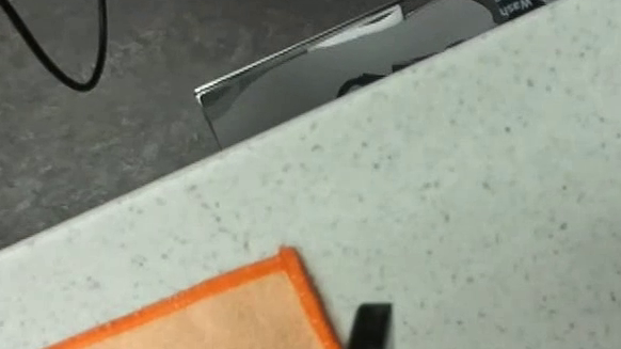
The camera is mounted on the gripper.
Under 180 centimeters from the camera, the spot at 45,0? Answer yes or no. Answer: yes
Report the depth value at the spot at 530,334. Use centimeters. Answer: 26.3
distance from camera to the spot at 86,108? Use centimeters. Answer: 122.1
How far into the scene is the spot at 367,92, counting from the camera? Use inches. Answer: 10.3
